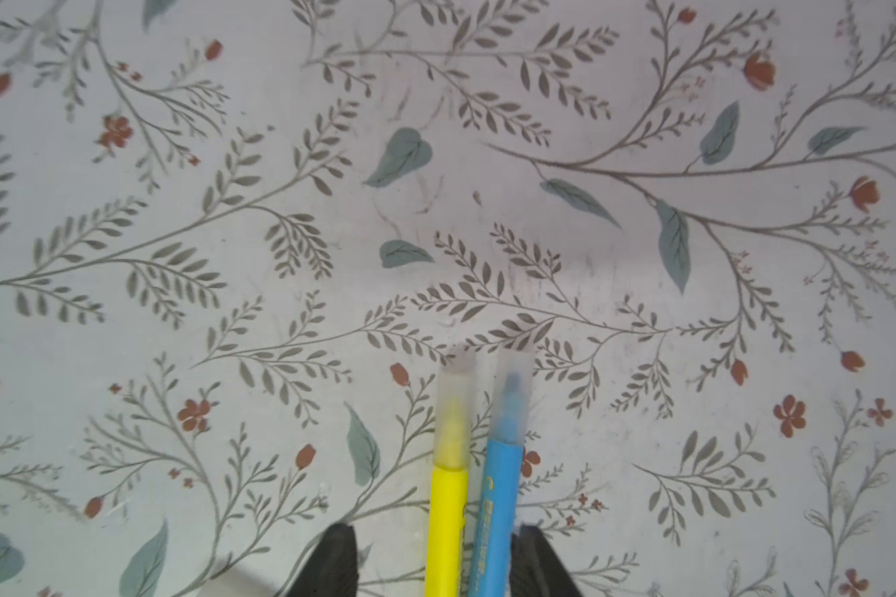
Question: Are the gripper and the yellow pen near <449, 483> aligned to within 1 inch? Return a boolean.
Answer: False

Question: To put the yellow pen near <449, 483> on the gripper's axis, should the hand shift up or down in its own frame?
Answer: Down

